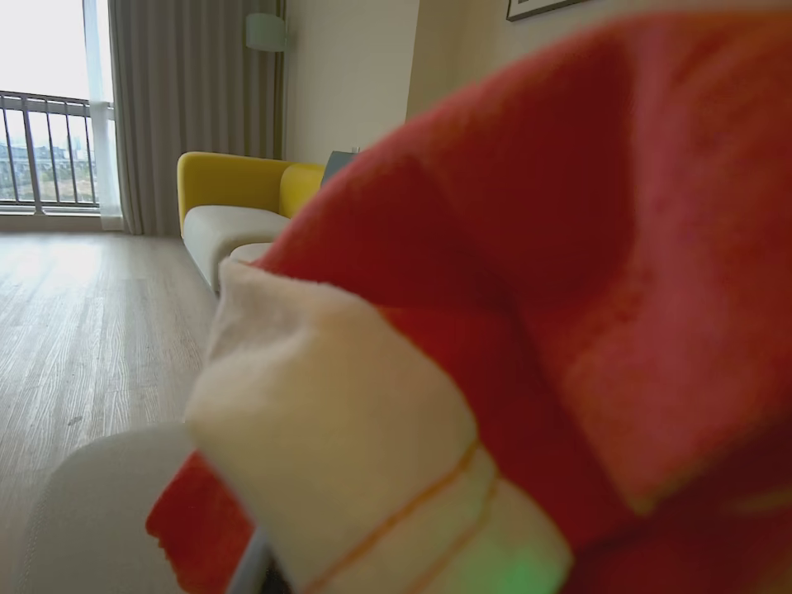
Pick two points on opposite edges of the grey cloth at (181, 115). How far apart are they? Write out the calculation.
Physical span ≈ 129.5 cm
Edges: (116, 119), (279, 111)
Apparent span = √((279 - 116)² + (119 - 111)²) = 163 px
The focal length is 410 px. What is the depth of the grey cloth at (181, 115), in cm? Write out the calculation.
Distance = focal length · physical span / apparent span = 410 · 129.5 / 163 = 325.7 cm
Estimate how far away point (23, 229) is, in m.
2.986
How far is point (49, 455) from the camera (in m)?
0.910
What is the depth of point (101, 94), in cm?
306.9
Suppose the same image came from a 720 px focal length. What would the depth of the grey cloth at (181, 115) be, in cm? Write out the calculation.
Distance = focal length · physical span / apparent span = 720 · 129.5 / 163 = 572.0 cm
